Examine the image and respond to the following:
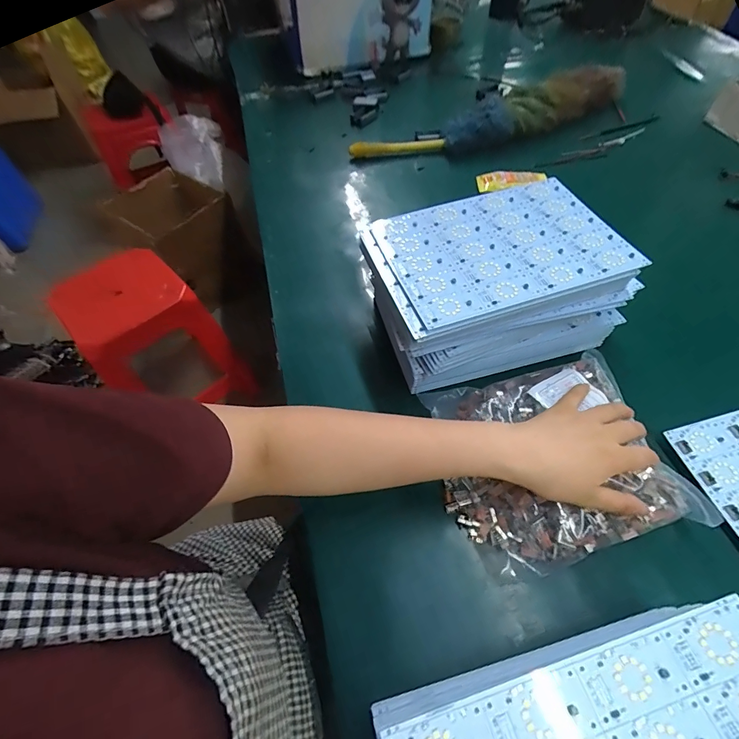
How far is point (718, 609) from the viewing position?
24.8 cm

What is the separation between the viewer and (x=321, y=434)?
31.6 centimetres

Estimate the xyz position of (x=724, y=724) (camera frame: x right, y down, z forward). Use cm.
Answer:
(19.8, 19.8, 21.9)

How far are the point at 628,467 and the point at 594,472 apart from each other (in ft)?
0.131

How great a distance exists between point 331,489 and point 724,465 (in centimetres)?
37.1

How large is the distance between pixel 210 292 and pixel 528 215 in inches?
46.79

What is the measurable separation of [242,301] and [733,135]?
1.331 meters

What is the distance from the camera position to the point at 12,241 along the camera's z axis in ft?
5.178

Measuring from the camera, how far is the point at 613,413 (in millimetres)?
353

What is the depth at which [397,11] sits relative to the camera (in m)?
0.844

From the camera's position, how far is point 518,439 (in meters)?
0.315

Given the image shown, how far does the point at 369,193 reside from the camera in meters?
0.699

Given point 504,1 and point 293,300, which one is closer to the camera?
point 293,300

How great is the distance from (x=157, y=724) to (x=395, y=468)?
209 millimetres

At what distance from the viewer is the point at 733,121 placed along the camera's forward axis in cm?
69.1

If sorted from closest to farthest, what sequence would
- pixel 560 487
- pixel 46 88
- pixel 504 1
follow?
1. pixel 560 487
2. pixel 504 1
3. pixel 46 88

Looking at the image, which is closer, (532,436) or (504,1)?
(532,436)

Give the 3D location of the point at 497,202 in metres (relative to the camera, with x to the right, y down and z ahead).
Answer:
(0.145, -0.190, 0.447)

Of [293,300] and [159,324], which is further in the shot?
[159,324]

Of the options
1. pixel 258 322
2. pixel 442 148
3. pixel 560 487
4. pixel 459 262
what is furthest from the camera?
pixel 258 322

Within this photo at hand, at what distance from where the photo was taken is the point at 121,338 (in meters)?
0.966

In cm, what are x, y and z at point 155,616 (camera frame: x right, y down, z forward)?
(-10.1, 11.7, 18.5)

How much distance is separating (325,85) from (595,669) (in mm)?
1023
